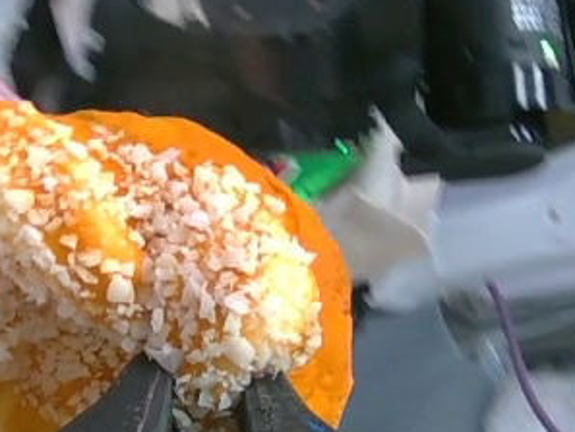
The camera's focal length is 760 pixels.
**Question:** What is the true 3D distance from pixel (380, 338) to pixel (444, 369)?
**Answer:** 133mm

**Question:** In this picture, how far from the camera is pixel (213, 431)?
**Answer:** 118mm

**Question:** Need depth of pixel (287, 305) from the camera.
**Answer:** 125mm

